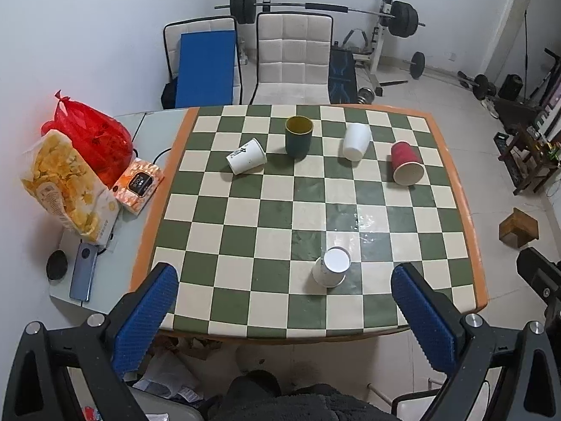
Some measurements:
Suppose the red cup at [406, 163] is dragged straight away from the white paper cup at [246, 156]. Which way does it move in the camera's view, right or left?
right
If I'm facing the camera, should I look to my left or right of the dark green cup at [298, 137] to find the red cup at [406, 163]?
left
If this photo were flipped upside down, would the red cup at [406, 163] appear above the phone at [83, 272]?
no
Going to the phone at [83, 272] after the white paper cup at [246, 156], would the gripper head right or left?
left
